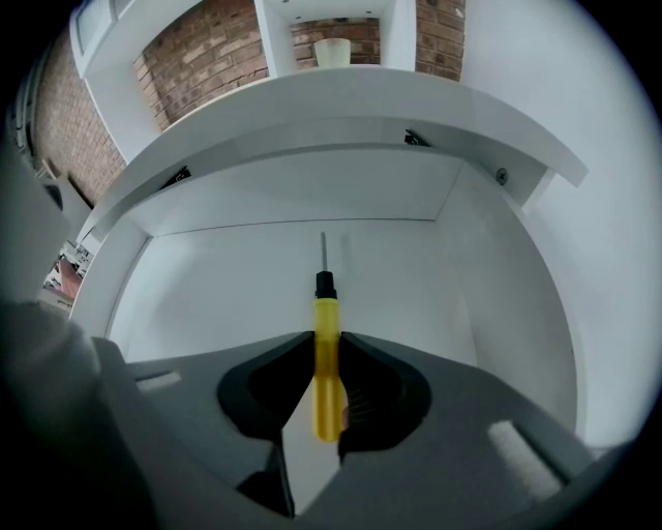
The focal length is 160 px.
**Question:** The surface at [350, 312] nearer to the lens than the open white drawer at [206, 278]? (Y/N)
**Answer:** Y

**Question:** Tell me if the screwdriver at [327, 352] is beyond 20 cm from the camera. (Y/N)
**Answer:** N

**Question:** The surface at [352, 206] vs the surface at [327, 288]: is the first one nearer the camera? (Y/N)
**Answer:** N

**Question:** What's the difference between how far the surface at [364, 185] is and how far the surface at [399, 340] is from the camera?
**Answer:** 2.5 cm

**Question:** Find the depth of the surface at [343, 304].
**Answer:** 13.1 cm

